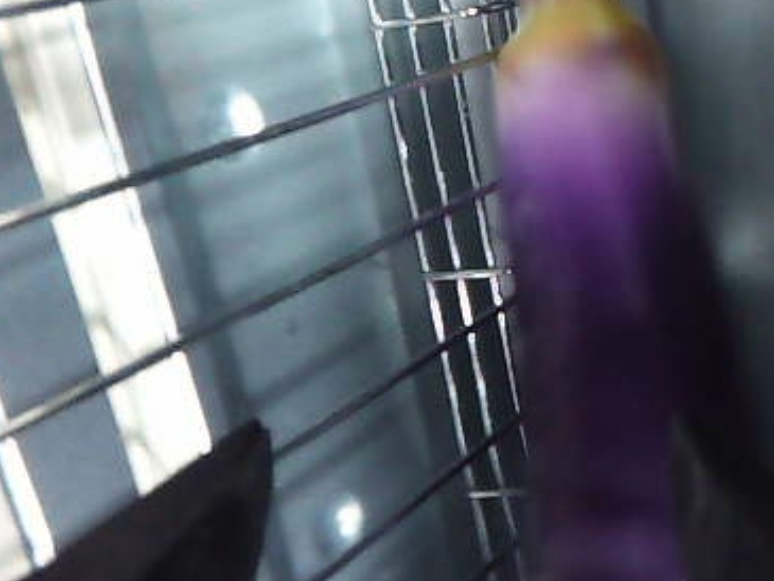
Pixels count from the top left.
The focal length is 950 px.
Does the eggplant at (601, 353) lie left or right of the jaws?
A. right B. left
A.
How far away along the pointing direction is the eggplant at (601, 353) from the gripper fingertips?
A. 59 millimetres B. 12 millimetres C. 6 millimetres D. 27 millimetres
A.
